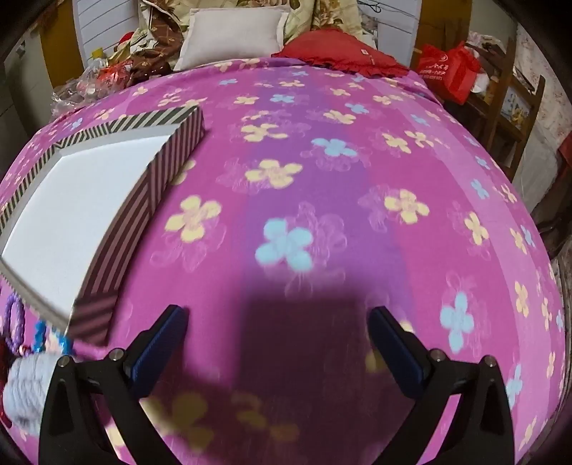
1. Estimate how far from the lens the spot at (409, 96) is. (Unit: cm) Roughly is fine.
Estimated at 34cm.
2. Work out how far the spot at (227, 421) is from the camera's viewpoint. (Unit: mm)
I'd estimate 81mm.
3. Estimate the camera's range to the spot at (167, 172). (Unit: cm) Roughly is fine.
15cm, roughly.
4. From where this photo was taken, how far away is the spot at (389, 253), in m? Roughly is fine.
About 0.13m.
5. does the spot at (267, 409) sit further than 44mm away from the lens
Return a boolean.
True
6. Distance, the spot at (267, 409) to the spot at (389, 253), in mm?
I get 119mm.
